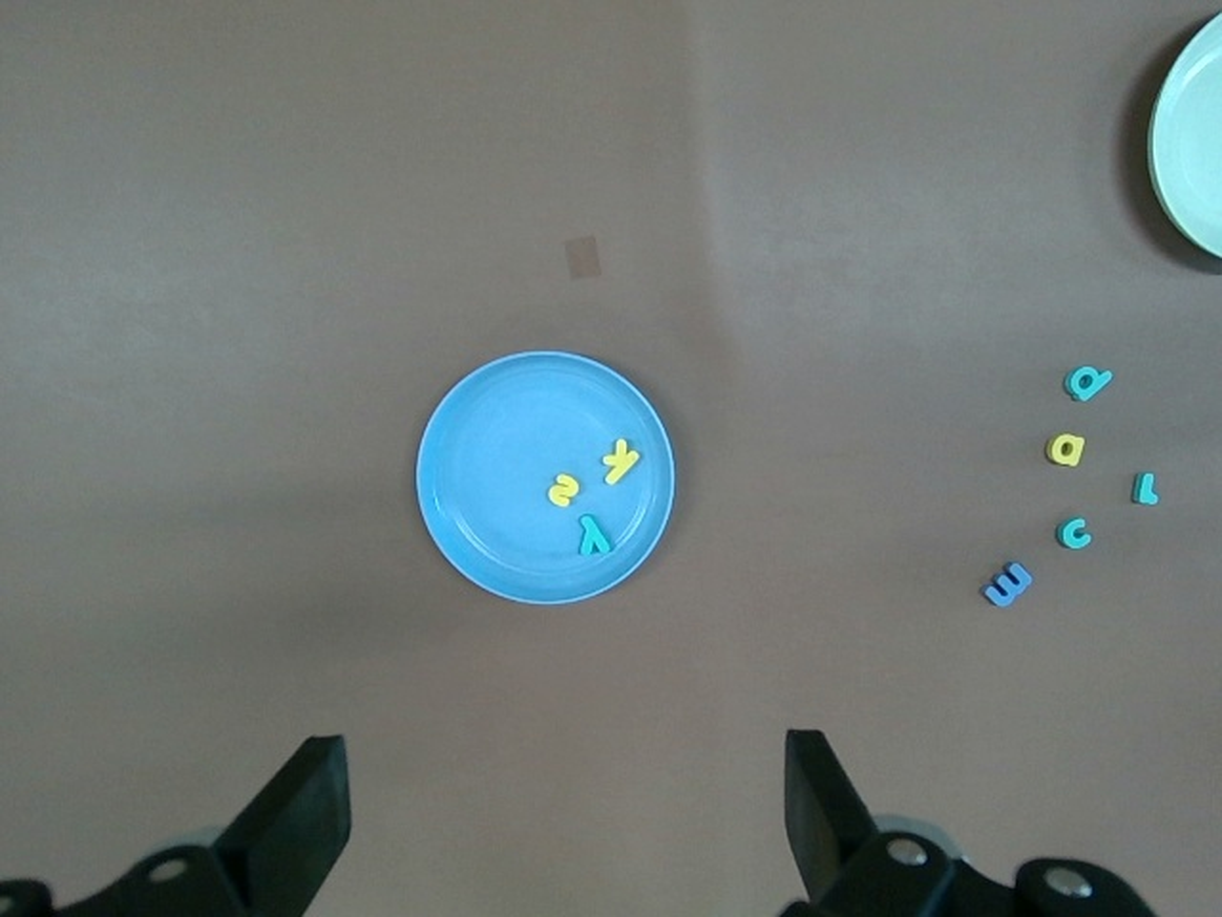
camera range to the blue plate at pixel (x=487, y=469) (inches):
23
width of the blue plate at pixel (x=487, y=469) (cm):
20
